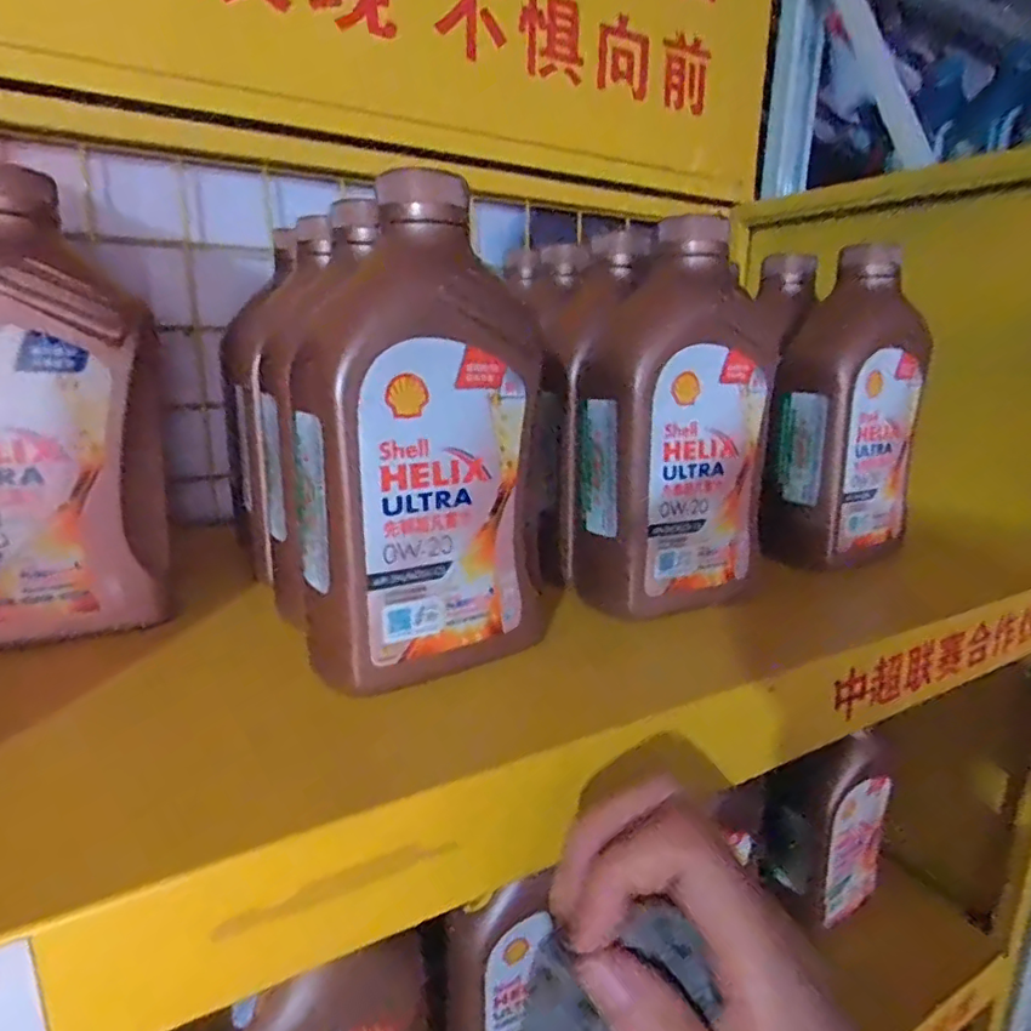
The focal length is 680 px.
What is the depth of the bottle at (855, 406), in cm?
47.7
